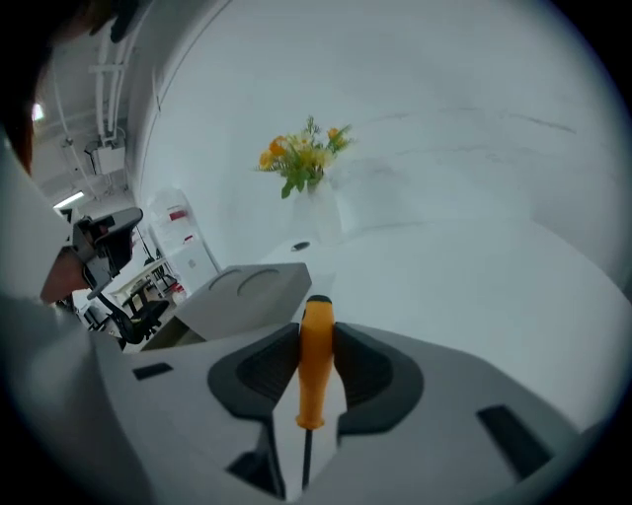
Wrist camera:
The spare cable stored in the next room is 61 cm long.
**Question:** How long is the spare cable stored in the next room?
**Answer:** 61 cm

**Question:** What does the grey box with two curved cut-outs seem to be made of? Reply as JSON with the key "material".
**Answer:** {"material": "cardboard or plastic"}

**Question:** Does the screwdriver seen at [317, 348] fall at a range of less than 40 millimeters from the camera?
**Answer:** no

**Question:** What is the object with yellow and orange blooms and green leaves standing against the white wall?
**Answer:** A bunch of flowers

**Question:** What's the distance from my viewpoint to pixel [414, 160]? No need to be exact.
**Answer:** 319 millimeters

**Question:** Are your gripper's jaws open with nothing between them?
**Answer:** No, they are holding something between them.

